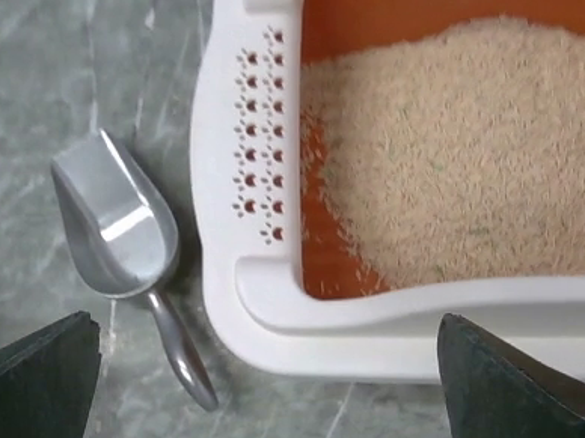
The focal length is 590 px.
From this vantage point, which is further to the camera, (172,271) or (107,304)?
(107,304)

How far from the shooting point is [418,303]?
0.269 metres

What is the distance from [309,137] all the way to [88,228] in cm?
18.8

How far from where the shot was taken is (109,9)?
538 millimetres

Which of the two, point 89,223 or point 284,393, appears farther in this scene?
point 89,223

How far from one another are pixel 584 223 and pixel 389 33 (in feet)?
0.637

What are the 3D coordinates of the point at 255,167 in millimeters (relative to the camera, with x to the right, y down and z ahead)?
(-22, -29, 350)

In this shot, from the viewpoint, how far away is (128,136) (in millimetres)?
496

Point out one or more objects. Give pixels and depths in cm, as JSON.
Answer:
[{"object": "fine pale beige litter", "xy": [517, 137], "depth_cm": 42.2}]

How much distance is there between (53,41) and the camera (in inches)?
21.11

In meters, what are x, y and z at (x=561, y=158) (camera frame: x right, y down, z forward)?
(0.188, -0.042, 0.419)

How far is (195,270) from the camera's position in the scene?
45.2 cm

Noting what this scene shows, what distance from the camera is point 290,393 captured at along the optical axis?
413 mm

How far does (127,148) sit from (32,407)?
0.405 m

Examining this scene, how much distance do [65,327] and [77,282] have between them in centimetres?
35.5

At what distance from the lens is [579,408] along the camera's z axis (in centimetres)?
8.5

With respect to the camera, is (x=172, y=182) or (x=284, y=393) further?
(x=172, y=182)

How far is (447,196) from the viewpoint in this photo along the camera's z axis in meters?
0.417
